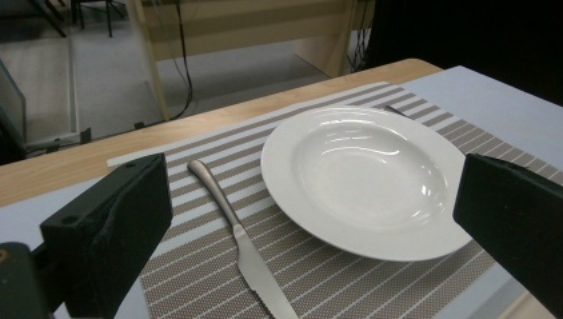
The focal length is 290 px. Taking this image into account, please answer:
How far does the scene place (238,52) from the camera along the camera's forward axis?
2437 mm

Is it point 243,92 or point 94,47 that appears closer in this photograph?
point 243,92

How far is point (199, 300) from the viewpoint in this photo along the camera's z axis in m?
0.216

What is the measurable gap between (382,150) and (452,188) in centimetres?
8.9

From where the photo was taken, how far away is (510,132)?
40.3 centimetres

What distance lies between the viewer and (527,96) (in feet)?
1.591

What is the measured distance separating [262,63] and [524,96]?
6.609 ft

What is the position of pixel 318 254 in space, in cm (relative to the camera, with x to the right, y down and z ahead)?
(3.2, 8.2, 25.0)

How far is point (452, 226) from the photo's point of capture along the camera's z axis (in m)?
0.240

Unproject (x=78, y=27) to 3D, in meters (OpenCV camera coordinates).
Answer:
(-1.954, -1.268, 2.753)

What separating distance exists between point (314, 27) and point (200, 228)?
1.740 metres

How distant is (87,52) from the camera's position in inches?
90.94

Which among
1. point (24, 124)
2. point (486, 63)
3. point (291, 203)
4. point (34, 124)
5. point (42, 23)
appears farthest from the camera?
point (42, 23)

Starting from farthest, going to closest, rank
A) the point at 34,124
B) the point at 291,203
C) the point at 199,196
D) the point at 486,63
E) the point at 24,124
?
the point at 34,124
the point at 24,124
the point at 486,63
the point at 199,196
the point at 291,203

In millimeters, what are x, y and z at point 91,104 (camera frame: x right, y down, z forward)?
(-1145, -329, 1730)

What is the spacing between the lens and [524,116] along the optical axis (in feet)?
1.430

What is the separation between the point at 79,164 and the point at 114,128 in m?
1.395

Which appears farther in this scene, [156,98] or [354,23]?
[354,23]

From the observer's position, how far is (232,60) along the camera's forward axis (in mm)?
2317

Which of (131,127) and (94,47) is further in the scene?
(94,47)

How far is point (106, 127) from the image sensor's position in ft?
5.148

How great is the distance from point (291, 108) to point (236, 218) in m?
0.212

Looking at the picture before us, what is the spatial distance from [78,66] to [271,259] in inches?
99.44
